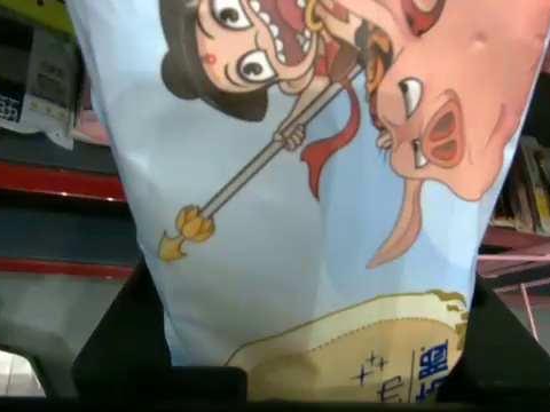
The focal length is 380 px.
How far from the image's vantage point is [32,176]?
53.1 cm

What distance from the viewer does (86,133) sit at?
21.09 inches

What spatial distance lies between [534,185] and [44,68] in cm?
95.8

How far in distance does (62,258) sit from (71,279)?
0.073m

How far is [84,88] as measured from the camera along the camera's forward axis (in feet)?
1.806

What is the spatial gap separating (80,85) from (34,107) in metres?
0.086

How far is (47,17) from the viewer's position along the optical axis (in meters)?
0.554

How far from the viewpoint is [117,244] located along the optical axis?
2.923 ft

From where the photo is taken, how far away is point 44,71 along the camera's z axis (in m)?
0.532

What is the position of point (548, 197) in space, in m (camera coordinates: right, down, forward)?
(0.595, -0.019, 0.832)

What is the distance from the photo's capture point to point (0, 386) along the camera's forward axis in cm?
66.5

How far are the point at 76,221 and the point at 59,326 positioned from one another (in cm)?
25.0

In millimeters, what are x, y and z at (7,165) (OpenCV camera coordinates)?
(-379, -58, 515)

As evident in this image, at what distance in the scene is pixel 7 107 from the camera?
48.8cm

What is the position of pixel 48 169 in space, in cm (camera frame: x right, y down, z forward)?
(-32.9, -5.2, 53.0)

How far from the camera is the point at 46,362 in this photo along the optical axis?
2.748 feet
